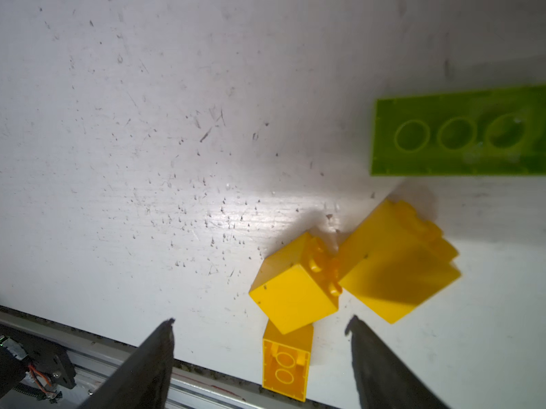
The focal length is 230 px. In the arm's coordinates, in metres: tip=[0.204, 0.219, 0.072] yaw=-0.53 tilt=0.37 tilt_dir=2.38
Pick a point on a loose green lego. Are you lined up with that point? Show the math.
Loose green lego: at (468, 131)
Where the gripper would land: (280, 282)
Gap right in the image ≈ 0.069 m
Gap up in the image ≈ 0.072 m
Image right, in the arm's axes = (cos(yaw), sin(yaw)) = (cos(-0.53), sin(-0.53)) = (0.863, -0.506)
Image up, in the arm's axes = (-sin(yaw), cos(yaw)) = (0.506, 0.863)
Move = gap right × image right + gap up × image up = 0.069 × (0.863, -0.506) + 0.072 × (0.506, 0.863) = (0.096, 0.027) m
Goal = tip + move = (0.204, 0.219) + (0.096, 0.027) = (0.300, 0.246) m
Length of the move = √(0.096² + 0.027²) = 0.100 m
Lined up (within 0.02 m)? 0.100 ≥ 0.02, so no
